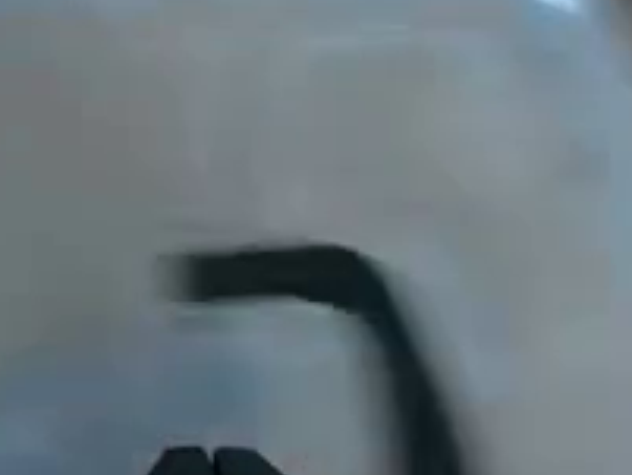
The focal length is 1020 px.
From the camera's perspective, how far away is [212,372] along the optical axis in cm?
33.2

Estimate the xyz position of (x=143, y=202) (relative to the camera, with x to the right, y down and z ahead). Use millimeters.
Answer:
(-62, -12, 359)

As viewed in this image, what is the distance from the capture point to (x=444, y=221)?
388mm

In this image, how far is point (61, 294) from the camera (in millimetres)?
333

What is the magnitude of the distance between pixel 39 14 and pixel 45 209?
90 mm

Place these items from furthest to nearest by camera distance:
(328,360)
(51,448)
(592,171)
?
(592,171) > (328,360) > (51,448)

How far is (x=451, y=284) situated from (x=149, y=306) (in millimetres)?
108

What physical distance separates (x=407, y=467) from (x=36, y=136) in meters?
0.173

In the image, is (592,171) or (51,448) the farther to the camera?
(592,171)

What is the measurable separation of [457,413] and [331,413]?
0.140 ft

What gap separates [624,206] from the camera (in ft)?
1.351

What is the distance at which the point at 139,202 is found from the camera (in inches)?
14.13

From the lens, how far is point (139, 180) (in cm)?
36.4

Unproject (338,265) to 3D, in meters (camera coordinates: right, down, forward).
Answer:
(0.006, 0.010, 0.366)

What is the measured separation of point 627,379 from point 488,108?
11.7cm

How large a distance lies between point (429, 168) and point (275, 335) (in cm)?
9.6

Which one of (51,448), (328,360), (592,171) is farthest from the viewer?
(592,171)

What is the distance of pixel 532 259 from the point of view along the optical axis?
1.276 feet

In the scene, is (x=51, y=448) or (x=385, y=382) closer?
(x=51, y=448)

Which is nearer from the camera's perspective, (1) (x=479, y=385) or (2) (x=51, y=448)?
(2) (x=51, y=448)

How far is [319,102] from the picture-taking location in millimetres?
402

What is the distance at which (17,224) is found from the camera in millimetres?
342

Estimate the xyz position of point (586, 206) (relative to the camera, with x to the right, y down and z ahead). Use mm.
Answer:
(97, -11, 408)
